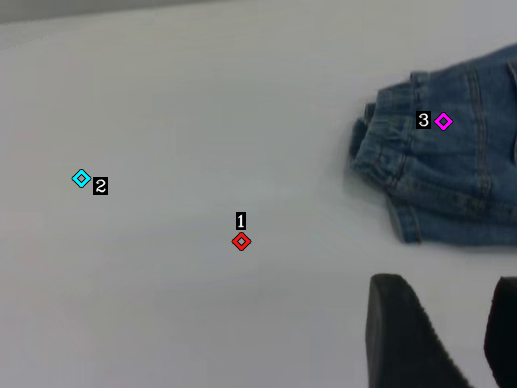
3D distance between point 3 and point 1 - 23.0 cm
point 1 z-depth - 48.4 cm
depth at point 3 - 48.7 cm
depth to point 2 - 52.9 cm
